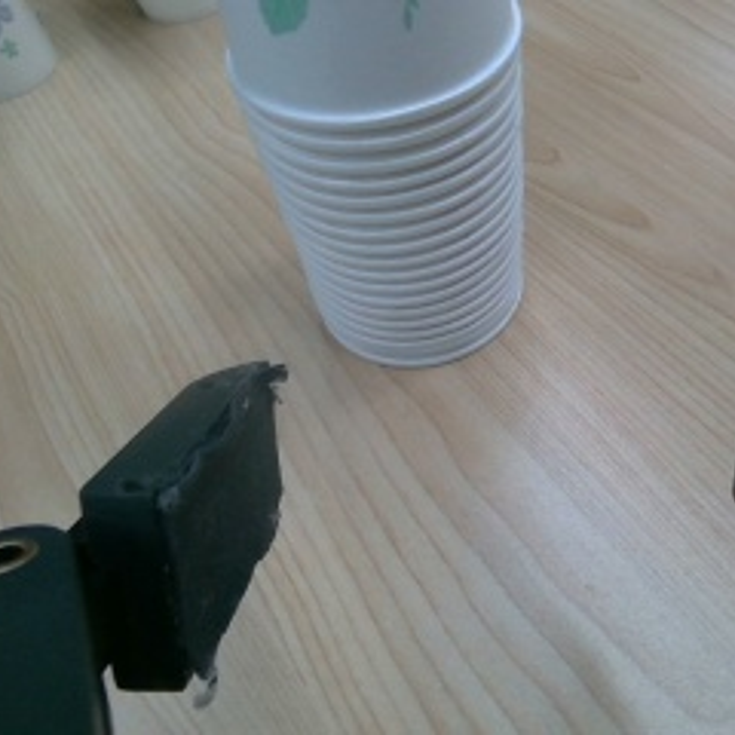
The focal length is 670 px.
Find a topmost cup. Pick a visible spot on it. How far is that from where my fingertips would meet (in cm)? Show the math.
Where the fingertips would meet: at (507, 418), depth ≈ 11.2 cm
Topmost cup: at (341, 62), depth ≈ 13.4 cm
Ahead = object depth − fingertip depth = 13.4 − 11.2 = 2.2 cm
Right of the fingertips ≈ -3.2 cm
Down from the fingertips ≈ -7.0 cm
Straight-line distance = √(ahead² + right² + down²) = √(2.2² + (-3.2)² + (-7.0)²) = 8.0 cm
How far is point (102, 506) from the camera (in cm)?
6.4
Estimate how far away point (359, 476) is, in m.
0.199
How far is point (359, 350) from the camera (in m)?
0.220
